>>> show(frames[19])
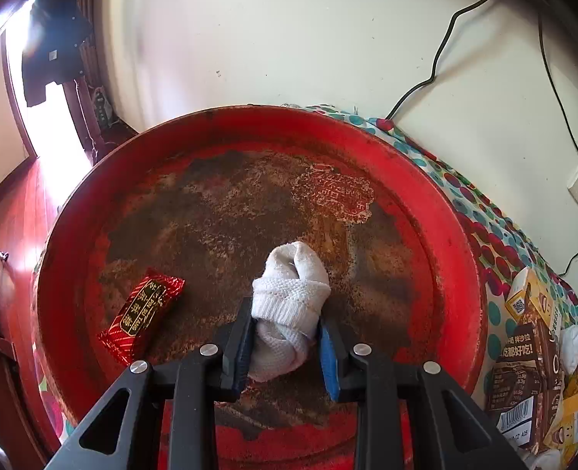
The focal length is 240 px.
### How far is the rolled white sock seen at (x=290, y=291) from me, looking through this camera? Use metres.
0.104

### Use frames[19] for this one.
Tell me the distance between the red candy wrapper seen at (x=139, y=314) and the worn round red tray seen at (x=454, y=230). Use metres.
0.230

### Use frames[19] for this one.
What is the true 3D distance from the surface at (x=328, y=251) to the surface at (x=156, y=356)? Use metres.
0.137

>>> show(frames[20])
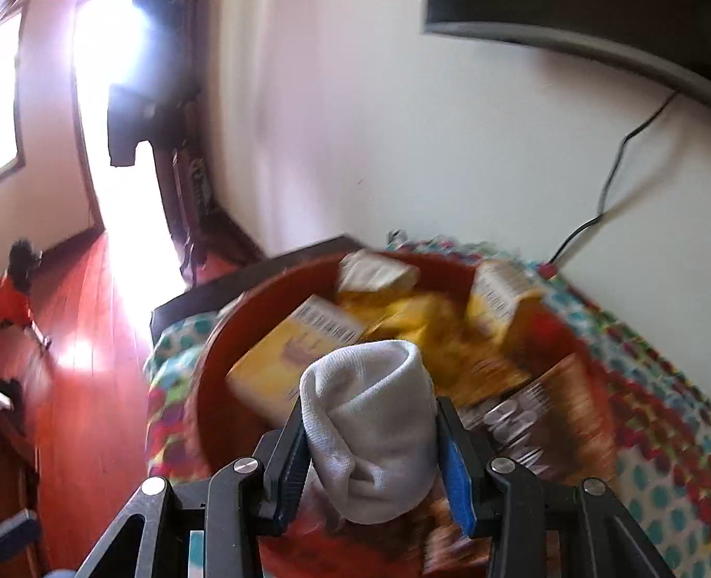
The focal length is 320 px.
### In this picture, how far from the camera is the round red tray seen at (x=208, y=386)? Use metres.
0.206

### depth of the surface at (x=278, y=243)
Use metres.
1.266

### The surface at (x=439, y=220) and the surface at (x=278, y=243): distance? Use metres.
0.853

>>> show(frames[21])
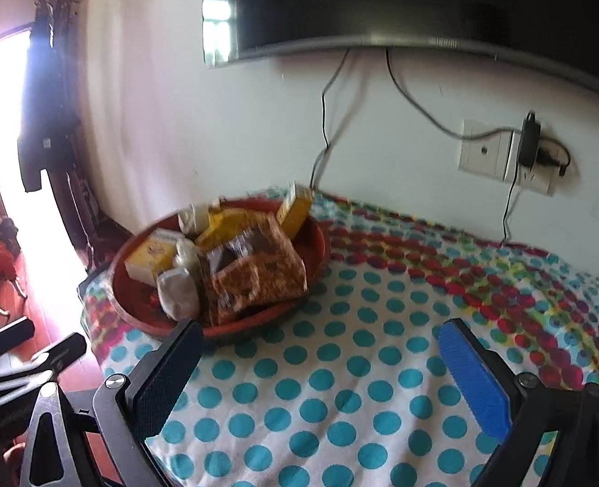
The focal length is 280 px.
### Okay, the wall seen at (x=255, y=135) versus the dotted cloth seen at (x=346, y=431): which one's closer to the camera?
dotted cloth

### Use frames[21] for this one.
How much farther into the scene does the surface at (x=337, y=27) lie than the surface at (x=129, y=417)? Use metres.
0.262

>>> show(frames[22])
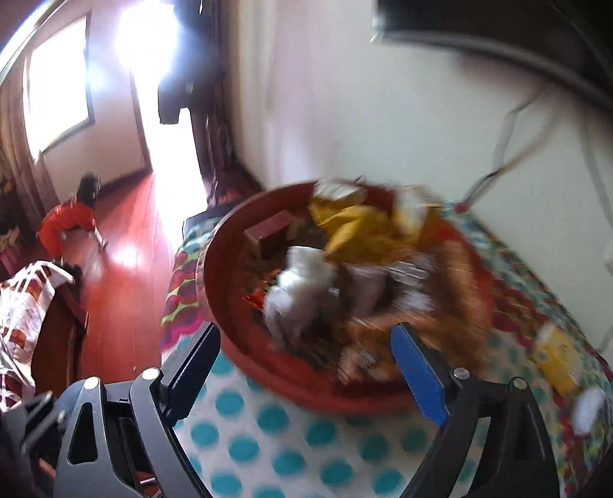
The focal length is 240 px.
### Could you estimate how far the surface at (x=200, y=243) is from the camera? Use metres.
0.294

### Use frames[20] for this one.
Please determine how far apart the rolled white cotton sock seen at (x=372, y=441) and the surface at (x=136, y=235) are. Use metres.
2.504

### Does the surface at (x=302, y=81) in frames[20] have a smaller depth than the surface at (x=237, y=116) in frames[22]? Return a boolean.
True

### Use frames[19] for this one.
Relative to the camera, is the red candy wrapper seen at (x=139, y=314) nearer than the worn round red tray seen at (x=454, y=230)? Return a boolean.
True

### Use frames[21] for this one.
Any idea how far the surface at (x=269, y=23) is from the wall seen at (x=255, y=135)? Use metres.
0.298

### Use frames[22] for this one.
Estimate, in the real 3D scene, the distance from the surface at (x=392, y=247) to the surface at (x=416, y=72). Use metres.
0.418

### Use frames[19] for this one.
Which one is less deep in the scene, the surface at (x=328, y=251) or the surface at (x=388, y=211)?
surface at (x=328, y=251)

